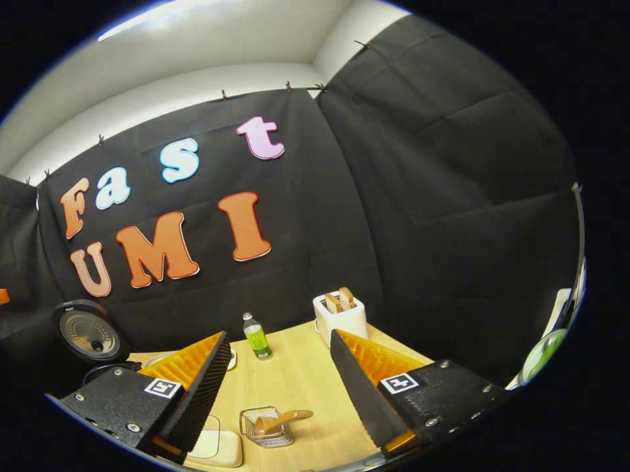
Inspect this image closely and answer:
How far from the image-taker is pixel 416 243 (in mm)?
759

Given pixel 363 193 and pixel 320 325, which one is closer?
pixel 320 325

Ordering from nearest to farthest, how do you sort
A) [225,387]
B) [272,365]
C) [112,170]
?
[225,387]
[272,365]
[112,170]

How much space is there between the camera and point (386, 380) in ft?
0.24

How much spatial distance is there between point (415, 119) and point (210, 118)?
93.1cm

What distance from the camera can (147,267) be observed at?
682 mm

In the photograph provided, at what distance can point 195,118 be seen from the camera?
768 millimetres

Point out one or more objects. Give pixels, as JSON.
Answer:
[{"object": "chopstick holder", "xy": [264, 427]}]

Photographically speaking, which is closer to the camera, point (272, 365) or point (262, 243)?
point (272, 365)

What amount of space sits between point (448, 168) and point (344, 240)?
1.840ft

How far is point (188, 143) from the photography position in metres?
0.76

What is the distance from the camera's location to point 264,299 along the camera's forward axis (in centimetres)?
83.5

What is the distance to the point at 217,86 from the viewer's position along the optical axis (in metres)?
0.83

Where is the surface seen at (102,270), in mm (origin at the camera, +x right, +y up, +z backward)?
(-1005, -187, -594)

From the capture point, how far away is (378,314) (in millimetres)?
955

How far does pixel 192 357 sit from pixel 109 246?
1.02 metres

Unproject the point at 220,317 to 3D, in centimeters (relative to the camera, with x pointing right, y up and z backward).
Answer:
(-39.8, -40.7, -77.6)

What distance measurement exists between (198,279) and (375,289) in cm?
80.5
